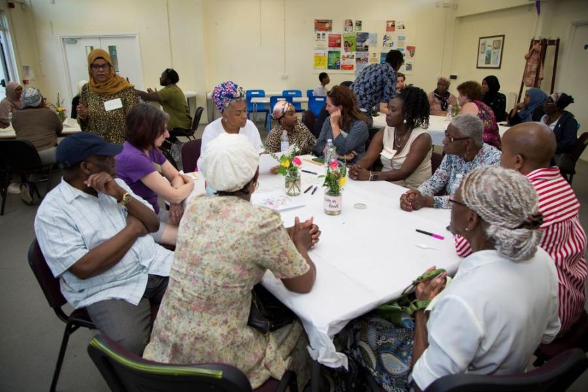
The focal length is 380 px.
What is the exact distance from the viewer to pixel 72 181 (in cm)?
165

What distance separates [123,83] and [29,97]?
5.34 ft

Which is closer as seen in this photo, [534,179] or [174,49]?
[534,179]

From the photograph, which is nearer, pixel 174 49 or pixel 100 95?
pixel 100 95

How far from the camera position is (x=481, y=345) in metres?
1.01

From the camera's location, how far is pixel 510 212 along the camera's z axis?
1037 millimetres

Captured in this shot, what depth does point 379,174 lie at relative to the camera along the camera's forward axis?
2.87 metres

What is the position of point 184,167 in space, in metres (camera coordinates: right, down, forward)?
(-0.97, -0.25, 3.37)

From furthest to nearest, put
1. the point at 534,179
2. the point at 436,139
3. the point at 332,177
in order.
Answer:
the point at 436,139, the point at 332,177, the point at 534,179

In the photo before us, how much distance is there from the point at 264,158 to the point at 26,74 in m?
8.66

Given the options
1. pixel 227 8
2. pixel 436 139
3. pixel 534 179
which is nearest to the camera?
pixel 534 179

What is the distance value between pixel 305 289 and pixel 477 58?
391 inches

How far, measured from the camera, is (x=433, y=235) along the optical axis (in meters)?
1.85

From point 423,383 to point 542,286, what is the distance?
0.43 m

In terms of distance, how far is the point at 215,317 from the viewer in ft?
4.00

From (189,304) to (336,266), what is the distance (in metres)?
0.63

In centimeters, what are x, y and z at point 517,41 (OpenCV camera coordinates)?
(481, -333, 817)

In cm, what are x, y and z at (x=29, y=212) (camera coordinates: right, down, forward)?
(-308, 19, 441)

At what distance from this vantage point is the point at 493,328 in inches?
38.9

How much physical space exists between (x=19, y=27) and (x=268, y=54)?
564cm

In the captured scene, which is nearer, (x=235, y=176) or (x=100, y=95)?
(x=235, y=176)

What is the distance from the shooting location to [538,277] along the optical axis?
1067 millimetres

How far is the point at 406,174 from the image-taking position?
9.43 ft
